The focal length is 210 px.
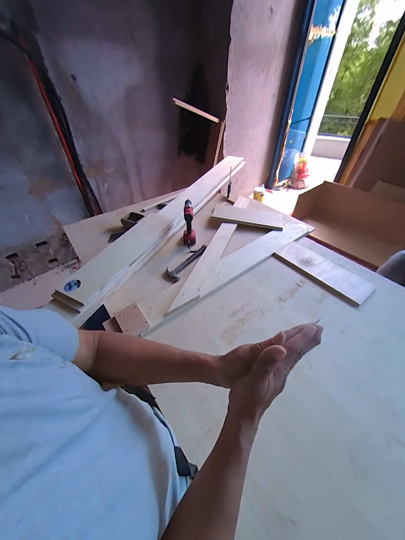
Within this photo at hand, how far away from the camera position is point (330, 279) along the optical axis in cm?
104.6

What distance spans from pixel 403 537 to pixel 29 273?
8.658 ft

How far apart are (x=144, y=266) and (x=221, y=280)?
1.410ft

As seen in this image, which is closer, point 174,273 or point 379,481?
point 379,481

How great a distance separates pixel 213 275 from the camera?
1.064m

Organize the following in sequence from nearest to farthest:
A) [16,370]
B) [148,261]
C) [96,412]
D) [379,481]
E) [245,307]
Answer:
[16,370] → [96,412] → [379,481] → [245,307] → [148,261]

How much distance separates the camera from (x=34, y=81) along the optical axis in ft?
4.537

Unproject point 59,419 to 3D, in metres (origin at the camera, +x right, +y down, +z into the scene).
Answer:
(-0.151, 0.158, 0.222)

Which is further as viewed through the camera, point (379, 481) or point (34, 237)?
point (34, 237)

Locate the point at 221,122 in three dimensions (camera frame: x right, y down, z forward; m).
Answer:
(0.193, -1.528, 2.161)

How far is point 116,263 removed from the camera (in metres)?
1.050

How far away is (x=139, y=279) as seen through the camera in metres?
1.075

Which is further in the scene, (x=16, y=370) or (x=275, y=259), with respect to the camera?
(x=275, y=259)

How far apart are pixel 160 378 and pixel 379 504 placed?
2.101 ft

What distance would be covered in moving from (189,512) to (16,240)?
2.273 metres

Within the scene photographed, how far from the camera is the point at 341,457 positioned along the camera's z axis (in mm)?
589

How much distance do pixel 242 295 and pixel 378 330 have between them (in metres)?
0.564

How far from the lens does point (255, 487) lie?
0.570 m

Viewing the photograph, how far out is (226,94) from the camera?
2026 mm

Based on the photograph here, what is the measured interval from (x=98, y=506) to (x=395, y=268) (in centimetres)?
168.4

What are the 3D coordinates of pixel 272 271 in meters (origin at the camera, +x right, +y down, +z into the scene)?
(0.368, 0.010, 1.101)

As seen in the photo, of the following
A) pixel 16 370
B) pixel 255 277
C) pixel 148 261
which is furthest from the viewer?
pixel 148 261

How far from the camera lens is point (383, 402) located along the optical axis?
2.238 feet
